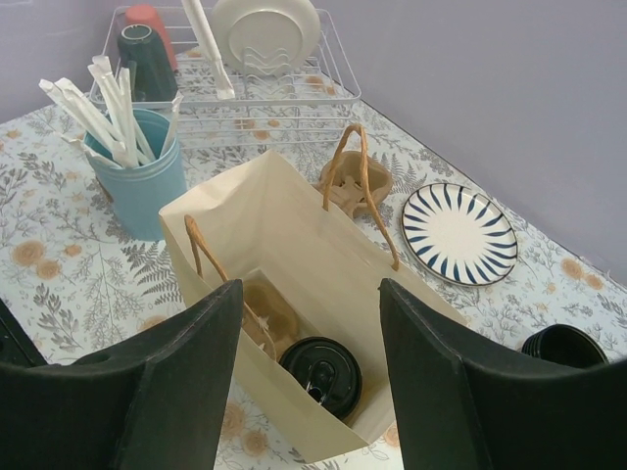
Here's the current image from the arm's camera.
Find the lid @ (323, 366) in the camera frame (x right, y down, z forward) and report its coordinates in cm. (1.0, 13.2, 39.7)
